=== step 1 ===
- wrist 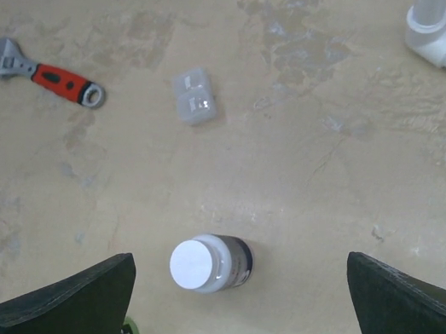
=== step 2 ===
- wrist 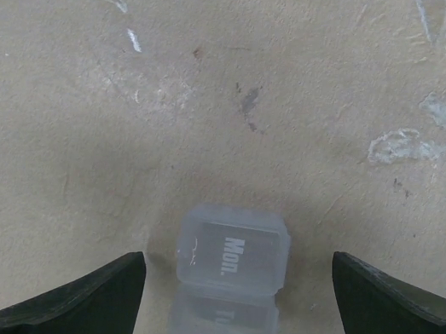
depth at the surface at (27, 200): 16.8 centimeters
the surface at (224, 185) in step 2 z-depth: 15.6 centimeters
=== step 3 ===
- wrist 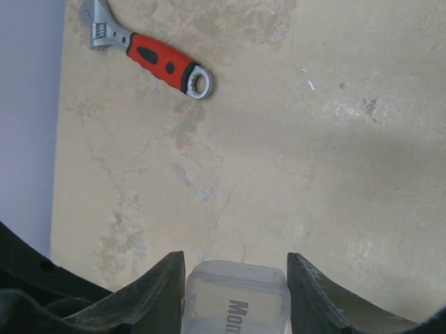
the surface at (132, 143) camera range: 46.6 centimeters
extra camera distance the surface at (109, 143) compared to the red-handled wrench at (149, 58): 9.1 centimeters
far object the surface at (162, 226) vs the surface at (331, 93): The surface at (162, 226)
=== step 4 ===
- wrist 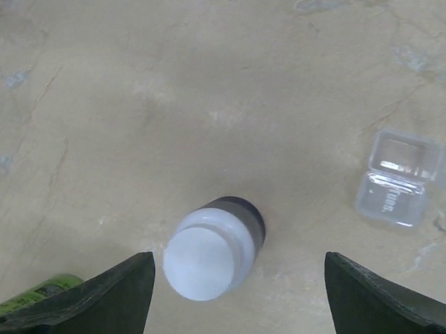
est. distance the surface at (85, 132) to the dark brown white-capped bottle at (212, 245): 16.8 centimeters
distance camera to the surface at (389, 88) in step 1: 35.2 centimeters
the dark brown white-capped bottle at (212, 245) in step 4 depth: 19.0 centimeters
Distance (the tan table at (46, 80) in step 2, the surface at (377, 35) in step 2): 13.7 centimeters
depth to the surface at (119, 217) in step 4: 29.8 centimeters
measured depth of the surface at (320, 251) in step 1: 34.7 centimeters
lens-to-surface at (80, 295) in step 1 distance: 9.8 centimeters
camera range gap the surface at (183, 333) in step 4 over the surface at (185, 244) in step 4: 9.7 centimeters
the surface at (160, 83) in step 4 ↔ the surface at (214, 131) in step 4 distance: 5.6 centimeters
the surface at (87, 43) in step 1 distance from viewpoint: 53.2 centimeters
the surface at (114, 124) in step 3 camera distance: 48.8 centimeters
